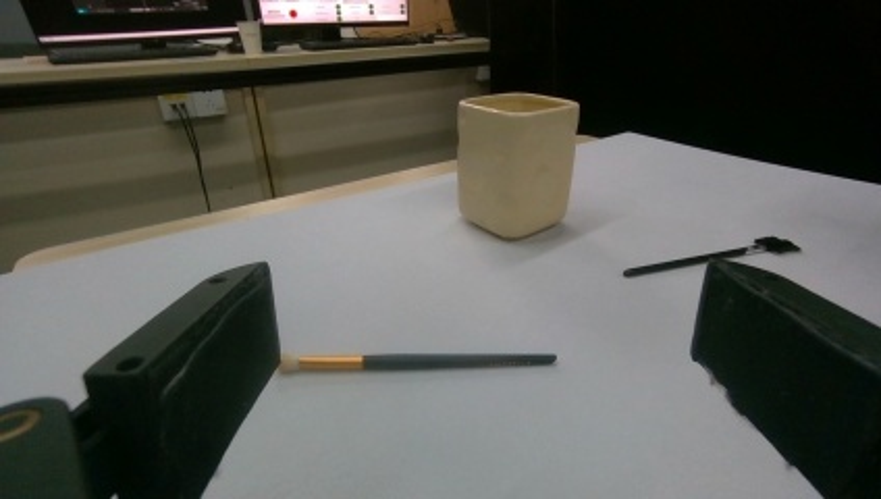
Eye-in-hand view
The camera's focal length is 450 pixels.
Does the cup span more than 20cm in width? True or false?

false

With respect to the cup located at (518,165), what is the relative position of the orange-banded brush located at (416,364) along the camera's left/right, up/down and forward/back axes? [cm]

left: 7.5cm, then down: 13.2cm, then back: 10.2cm

